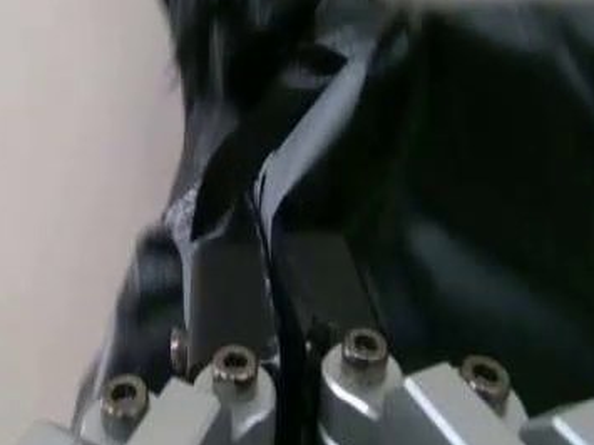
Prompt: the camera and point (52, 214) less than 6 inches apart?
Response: No

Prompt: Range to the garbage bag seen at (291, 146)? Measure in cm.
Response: 13.9 centimetres

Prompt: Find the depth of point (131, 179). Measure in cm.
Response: 25.8 centimetres

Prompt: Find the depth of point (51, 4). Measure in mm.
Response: 241 millimetres

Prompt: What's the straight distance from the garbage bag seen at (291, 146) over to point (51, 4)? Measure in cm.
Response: 16.7 centimetres

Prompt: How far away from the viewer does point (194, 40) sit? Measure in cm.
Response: 15.8 centimetres

